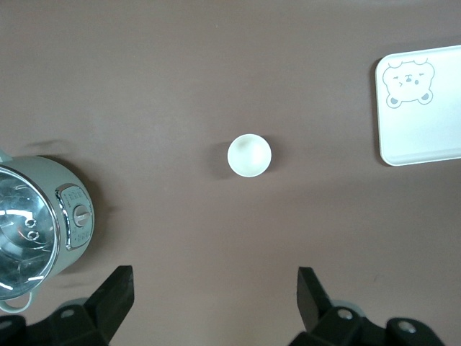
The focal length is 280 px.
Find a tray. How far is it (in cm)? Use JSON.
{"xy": [418, 83], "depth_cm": 55.5}
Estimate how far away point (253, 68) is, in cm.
56.0
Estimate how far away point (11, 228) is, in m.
0.52
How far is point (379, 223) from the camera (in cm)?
59.4
